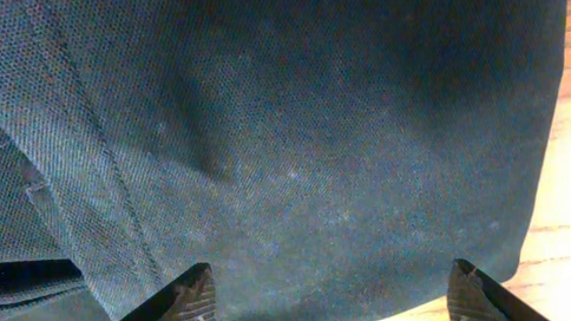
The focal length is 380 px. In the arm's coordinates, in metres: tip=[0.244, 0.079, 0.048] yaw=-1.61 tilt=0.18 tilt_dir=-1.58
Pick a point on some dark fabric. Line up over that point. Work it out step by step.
Dark fabric: at (308, 119)
Where the gripper would land: (304, 188)
Error right in the image ≈ 0.002 m
Error up in the image ≈ 0.026 m
Image right, in the arm's axes = (cos(yaw), sin(yaw)) = (cos(-1.61), sin(-1.61)) = (-0.039, -0.999)
Image up, in the arm's axes = (-sin(yaw), cos(yaw)) = (0.999, -0.039)
Move = error right · image right + error up · image up = 0.002 · (-0.039, -0.999) + 0.026 · (0.999, -0.039) = (0.026, -0.003) m
New position = tip + move = (0.244, 0.079) + (0.026, -0.003) = (0.270, 0.076) m
Distance to move = √(0.026² + (-0.003)²) = 0.026 m
Lined up already (within 0.02 m)? 0.026 ≥ 0.02, so no
